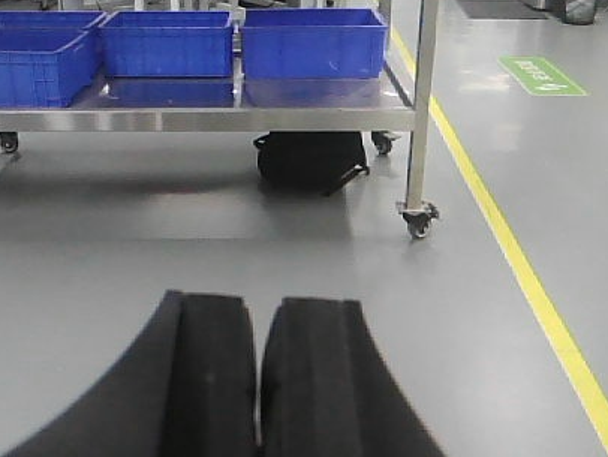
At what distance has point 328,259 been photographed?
78.86 inches

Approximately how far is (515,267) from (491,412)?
0.60m

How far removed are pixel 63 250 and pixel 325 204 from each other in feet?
2.65

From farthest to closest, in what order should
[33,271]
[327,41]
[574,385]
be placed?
[327,41] → [33,271] → [574,385]

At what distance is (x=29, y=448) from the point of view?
0.07m

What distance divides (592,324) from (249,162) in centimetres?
126.1

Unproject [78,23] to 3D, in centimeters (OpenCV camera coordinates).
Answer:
(-74.6, -68.2, 237.1)

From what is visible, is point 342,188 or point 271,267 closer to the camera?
point 271,267

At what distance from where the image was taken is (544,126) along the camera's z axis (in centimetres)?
303.2

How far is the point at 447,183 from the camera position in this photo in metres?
2.50

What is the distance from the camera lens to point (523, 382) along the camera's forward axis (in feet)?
5.21

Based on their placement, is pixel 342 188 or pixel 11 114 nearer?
pixel 11 114

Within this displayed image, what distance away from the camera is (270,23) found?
242.0cm

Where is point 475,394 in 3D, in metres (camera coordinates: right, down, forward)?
(0.341, 0.332, 1.545)

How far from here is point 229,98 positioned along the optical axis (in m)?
2.06

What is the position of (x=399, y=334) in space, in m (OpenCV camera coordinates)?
(0.214, 0.240, 1.717)

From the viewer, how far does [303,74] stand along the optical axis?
2.27 m

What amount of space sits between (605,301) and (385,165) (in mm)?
937

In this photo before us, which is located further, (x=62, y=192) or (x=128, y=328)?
(x=62, y=192)

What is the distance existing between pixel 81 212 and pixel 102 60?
48.7 centimetres

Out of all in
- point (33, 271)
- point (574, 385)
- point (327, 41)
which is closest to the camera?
point (574, 385)

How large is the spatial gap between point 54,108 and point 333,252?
2.817ft

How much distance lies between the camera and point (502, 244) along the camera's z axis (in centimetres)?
212.1
